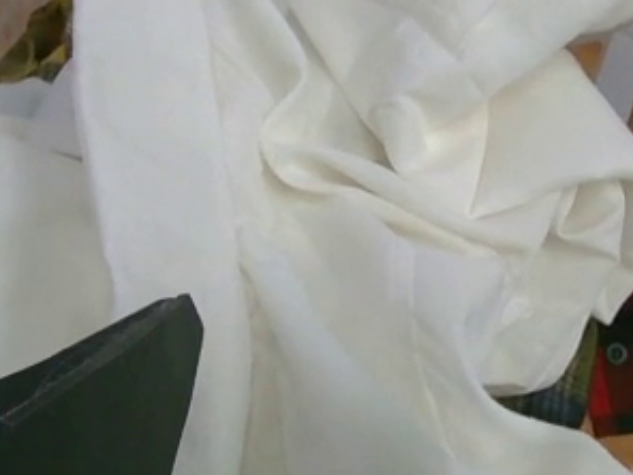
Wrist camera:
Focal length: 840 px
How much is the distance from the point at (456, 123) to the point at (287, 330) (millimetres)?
Best guess: 93 mm.
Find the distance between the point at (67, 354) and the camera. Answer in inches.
Close to 4.8 in.
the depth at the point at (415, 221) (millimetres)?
256 mm, roughly.
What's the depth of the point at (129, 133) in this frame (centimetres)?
I'd say 23.7 cm.
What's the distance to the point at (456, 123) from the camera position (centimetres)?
26.6 cm or so.
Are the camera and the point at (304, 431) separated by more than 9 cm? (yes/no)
yes
